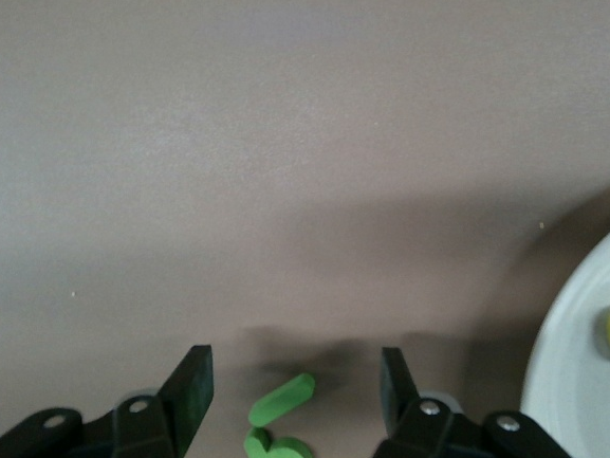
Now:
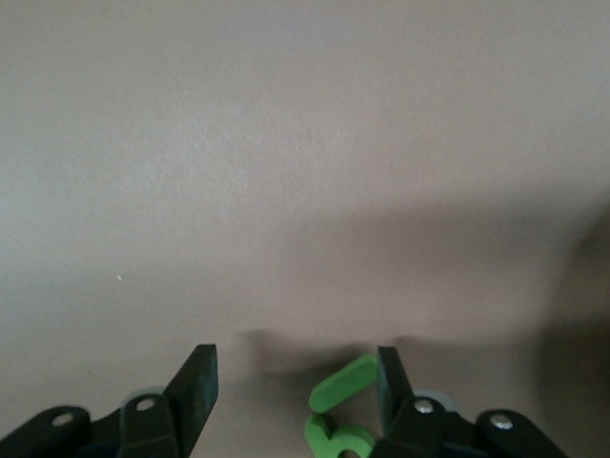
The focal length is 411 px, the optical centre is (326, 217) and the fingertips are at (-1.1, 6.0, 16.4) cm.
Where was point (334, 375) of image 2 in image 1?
[276, 390]
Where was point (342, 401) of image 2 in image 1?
[280, 416]
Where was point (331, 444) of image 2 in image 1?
[268, 456]
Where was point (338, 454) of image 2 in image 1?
out of view
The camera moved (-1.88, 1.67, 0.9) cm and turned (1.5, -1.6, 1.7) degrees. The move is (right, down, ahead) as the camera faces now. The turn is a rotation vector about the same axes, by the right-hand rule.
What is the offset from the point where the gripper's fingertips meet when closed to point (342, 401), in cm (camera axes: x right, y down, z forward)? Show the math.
Match in image 1: (280, 416)
Lens distortion: small
With the camera's turn undone = (280, 416) rotated by (-1.5, 1.6, -1.7) degrees = (297, 430)
Parallax in x = 297 − 342 = -45 px
Pixels from centre = 297 − 326 = -29 px
Depth = (focal length × move right − pixels from centre × move ahead) ÷ parallax = (411 × (-1.88) − (-29) × 0.9) ÷ (-45) = (-772.68 − (-26.1)) ÷ (-45) = -746.58 ÷ (-45) = 16.6 cm
Right of the camera = (x − centre x) × depth ÷ focal length = (342 − 326) × 16.6 ÷ 411 = 0.6 cm
Down from the camera = (y − centre y) × depth ÷ focal length = (401 − 217) × 16.6 ÷ 411 = 7.4 cm
From the fingertips = (right, down, depth) − fingertips = (0.6, 7.4, 16.6) − (-1.1, 6.0, 16.4) = (1.7, 1.4, 0.2) cm
If I closed now, would that point be between the fingertips? maybe
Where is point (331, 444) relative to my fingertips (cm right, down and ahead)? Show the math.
Match in image 1: (268, 456)
Lens distortion: small
With the camera's turn undone = (268, 456) rotated by (-1.5, 1.6, -1.7) degrees = (286, 471)
Parallax in x = 286 − 331 = -45 px
Pixels from centre = 286 − 326 = -40 px
Depth = (focal length × move right − pixels from centre × move ahead) ÷ parallax = (411 × (-1.88) − (-40) × 0.9) ÷ (-45) = (-772.68 − (-36)) ÷ (-45) = -736.68 ÷ (-45) = 16.4 cm
Right of the camera = (x − centre x) × depth ÷ focal length = (331 − 326) × 16.4 ÷ 411 = 0.2 cm
Down from the camera = (y − centre y) × depth ÷ focal length = (444 − 217) × 16.4 ÷ 411 = 9.1 cm
From the fingertips = (right, down, depth) − fingertips = (0.2, 9.1, 16.4) − (-1.1, 6.0, 16.4) = (1.3, 3.1, 0.0) cm
If I closed now, would that point be between the fingertips? no
